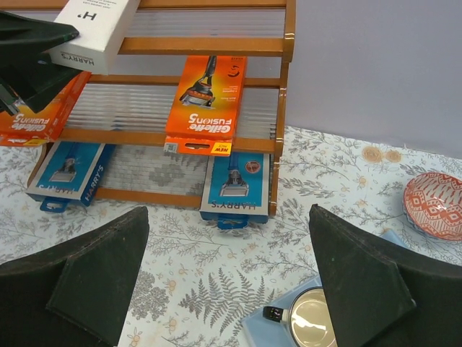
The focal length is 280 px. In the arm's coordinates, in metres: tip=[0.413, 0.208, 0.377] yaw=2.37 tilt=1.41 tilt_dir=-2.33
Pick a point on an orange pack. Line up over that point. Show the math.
Orange pack: at (204, 112)
Where the gripper would land: (251, 301)
Error right in the picture ≈ -0.055 m
Error up in the picture ≈ 0.234 m
Picture right, in the arm's axes = (cos(yaw), sin(yaw)) = (cos(2.37), sin(2.37)) = (-0.717, 0.697)
Picture up, in the arm's axes = (-sin(yaw), cos(yaw)) = (-0.697, -0.717)
Move = error right · picture right + error up · picture up = -0.055 · (-0.717, 0.697) + 0.234 · (-0.697, -0.717) = (-0.124, -0.206) m
Target = tip + move = (0.413, 0.208) + (-0.124, -0.206) = (0.289, 0.002) m
Length of the move = √((-0.124)² + (-0.206)²) = 0.240 m
Lined up before moving (within 0.02 m)? 0.240 ≥ 0.02, so no
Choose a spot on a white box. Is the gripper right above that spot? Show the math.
White box: at (102, 21)
Where the gripper would land: (251, 301)
Error right in the picture ≈ -0.135 m
Error up in the picture ≈ 0.225 m
Picture right, in the arm's axes = (cos(yaw), sin(yaw)) = (cos(2.37), sin(2.37)) = (-0.717, 0.697)
Picture up, in the arm's axes = (-sin(yaw), cos(yaw)) = (-0.697, -0.717)
Move = error right · picture right + error up · picture up = -0.135 · (-0.717, 0.697) + 0.225 · (-0.697, -0.717) = (-0.060, -0.255) m
Target = tip + move = (0.413, 0.208) + (-0.060, -0.255) = (0.353, -0.047) m
Length of the move = √((-0.060)² + (-0.255)²) = 0.262 m
Lined up (within 0.02 m)? 0.262 ≥ 0.02, so no
